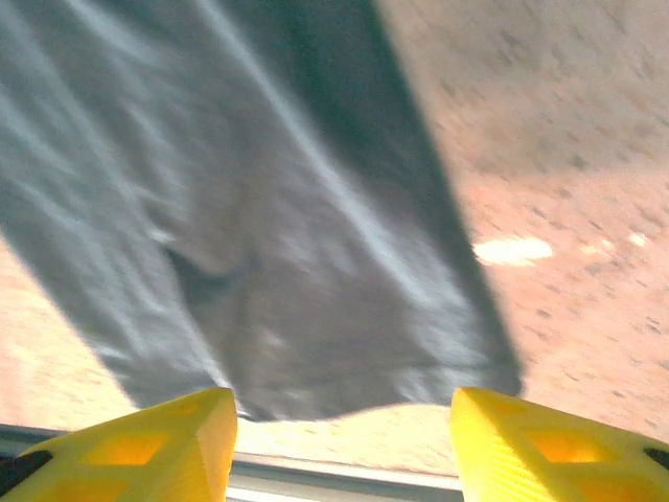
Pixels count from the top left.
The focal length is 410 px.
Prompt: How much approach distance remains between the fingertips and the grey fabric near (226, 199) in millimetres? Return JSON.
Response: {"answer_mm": 95}

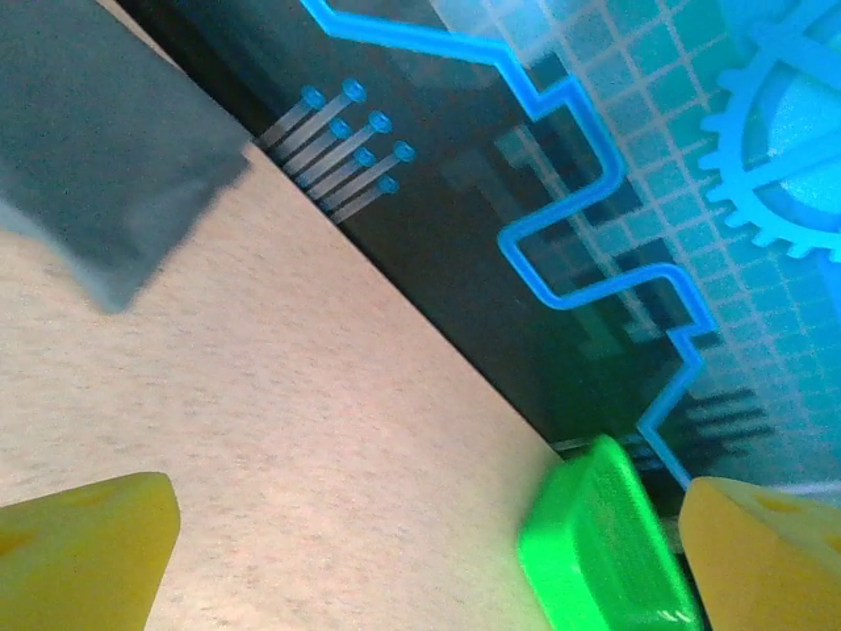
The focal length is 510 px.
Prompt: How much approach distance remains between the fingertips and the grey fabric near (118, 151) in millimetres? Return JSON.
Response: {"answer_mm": 314}

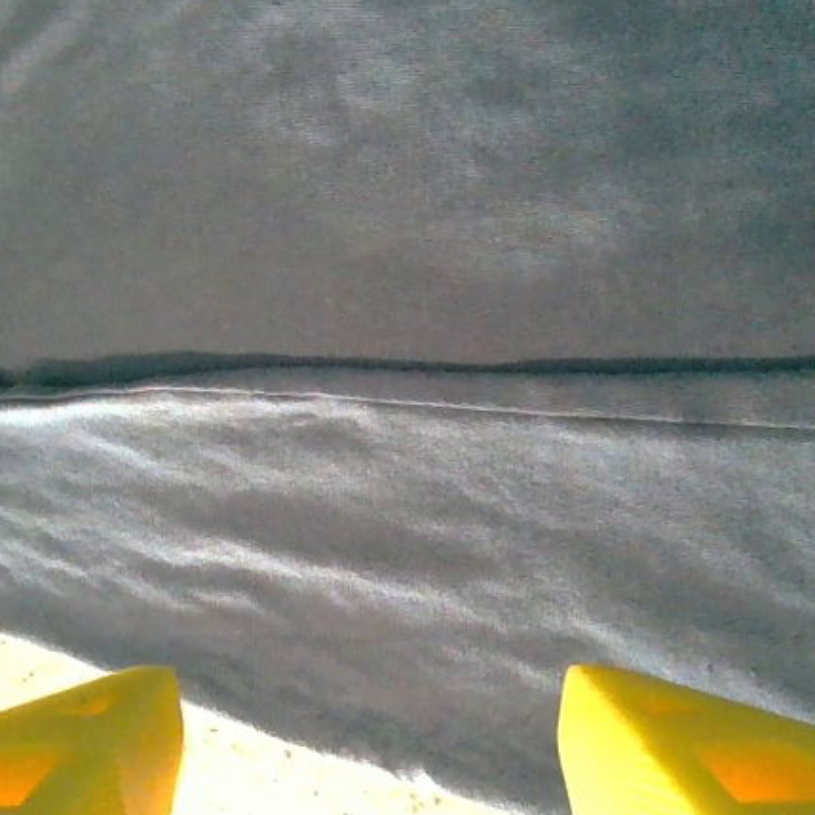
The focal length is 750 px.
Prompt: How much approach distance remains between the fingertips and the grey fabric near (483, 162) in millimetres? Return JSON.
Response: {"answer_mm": 113}

